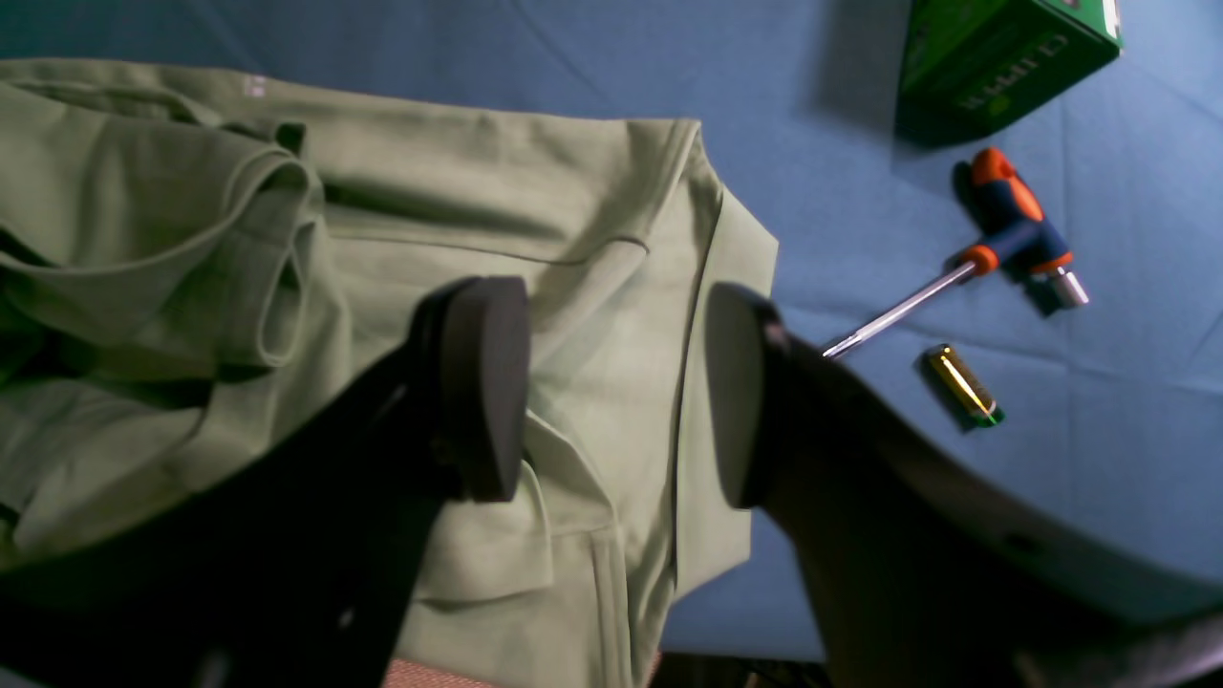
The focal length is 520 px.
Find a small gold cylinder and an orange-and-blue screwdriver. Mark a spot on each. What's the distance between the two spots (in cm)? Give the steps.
Small gold cylinder: at (960, 384), depth ~ 27.3 cm
Orange-and-blue screwdriver: at (1014, 235), depth ~ 29.4 cm
Gap in the image plane ~ 9.4 cm
Depth gap = 29.4 - 27.3 = 2.1 cm
Total distance = sqrt(gap in the image plane**2 + depth gap**2) = sqrt(9.4**2 + 2.1**2) = 9.6 cm
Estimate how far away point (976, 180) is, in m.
0.304
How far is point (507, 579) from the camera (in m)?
0.200
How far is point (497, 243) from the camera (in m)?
0.231
